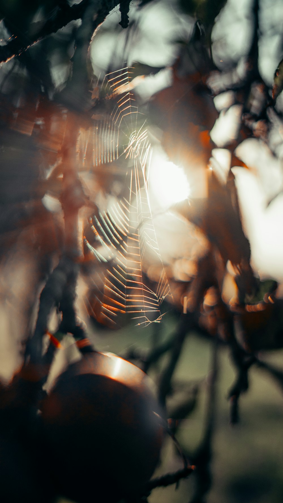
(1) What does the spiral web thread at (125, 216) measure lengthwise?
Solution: Roughly 16.0 cm
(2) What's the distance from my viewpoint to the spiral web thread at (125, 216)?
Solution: Roughly 20.8 cm
